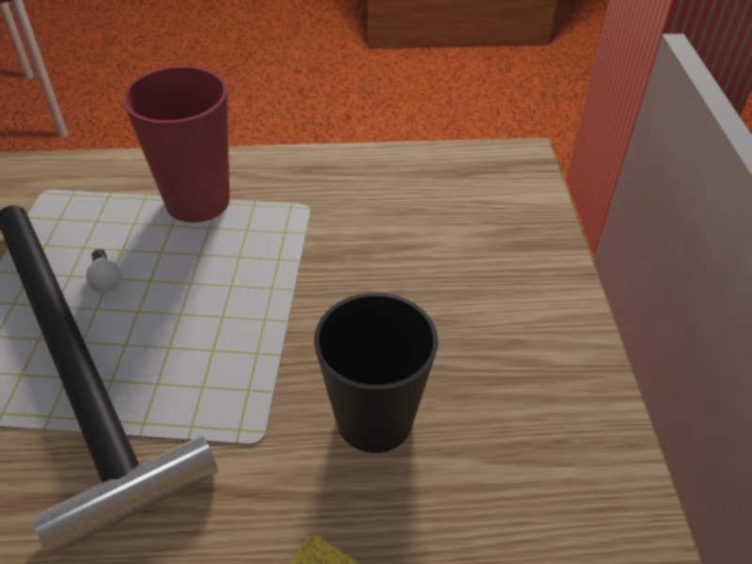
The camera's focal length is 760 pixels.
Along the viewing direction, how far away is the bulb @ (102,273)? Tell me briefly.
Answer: Close to 59.7 cm.
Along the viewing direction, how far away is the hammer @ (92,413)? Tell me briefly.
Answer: Close to 50.6 cm.
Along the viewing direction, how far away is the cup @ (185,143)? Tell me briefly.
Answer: Close to 60.2 cm.
